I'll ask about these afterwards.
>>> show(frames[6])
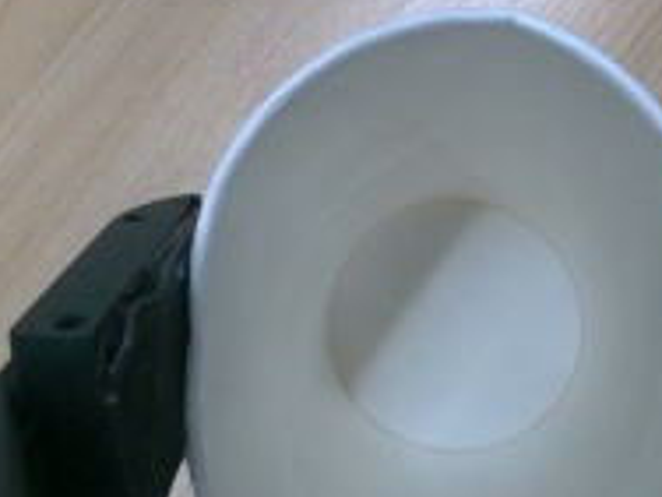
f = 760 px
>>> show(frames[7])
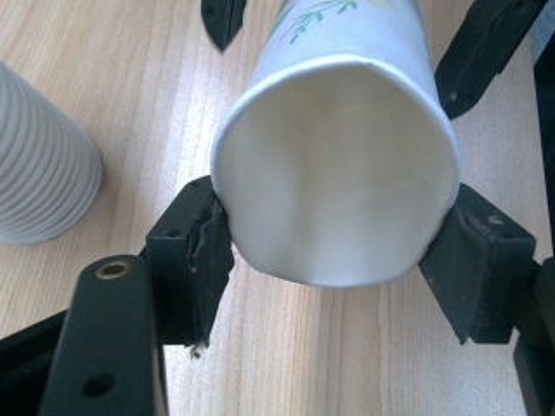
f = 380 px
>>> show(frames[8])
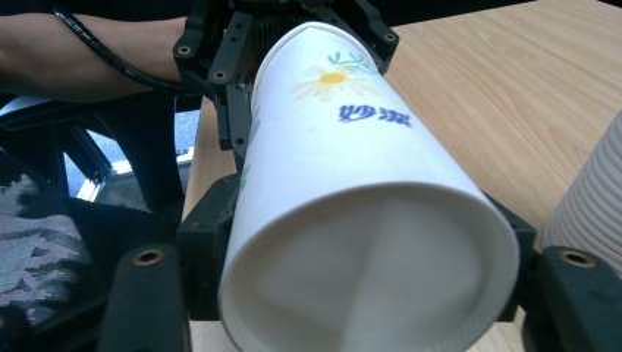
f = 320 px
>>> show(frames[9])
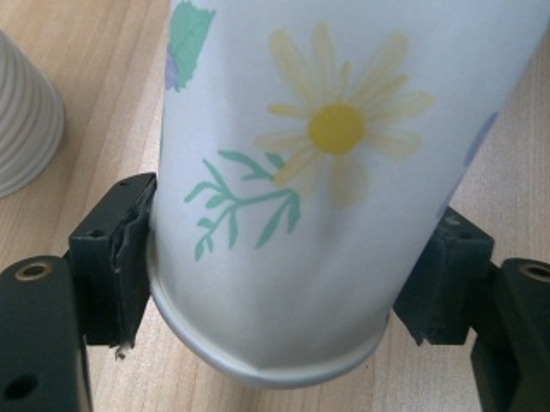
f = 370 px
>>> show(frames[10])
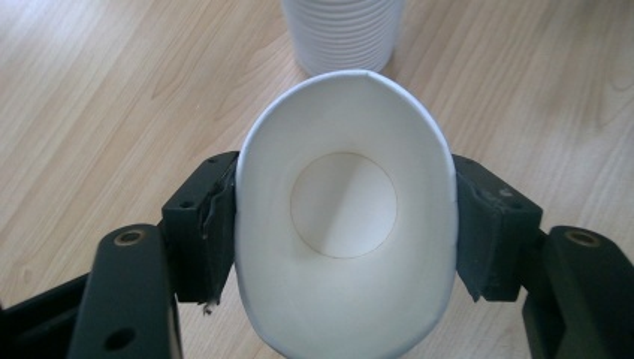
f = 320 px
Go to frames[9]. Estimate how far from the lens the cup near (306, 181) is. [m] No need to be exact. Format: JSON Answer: {"estimate_m": 0.04}
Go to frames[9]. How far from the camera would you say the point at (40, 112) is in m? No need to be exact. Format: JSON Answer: {"estimate_m": 0.15}
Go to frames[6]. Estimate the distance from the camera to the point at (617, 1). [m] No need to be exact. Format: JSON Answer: {"estimate_m": 0.16}
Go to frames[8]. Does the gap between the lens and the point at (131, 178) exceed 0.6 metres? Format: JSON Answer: {"estimate": true}
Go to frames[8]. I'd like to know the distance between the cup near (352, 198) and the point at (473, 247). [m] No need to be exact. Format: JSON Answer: {"estimate_m": 0.03}
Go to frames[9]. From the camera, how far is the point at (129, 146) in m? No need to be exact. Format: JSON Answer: {"estimate_m": 0.17}
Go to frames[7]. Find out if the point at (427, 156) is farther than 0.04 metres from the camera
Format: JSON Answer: {"estimate": true}
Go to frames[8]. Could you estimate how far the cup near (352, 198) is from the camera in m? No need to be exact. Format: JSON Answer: {"estimate_m": 0.06}
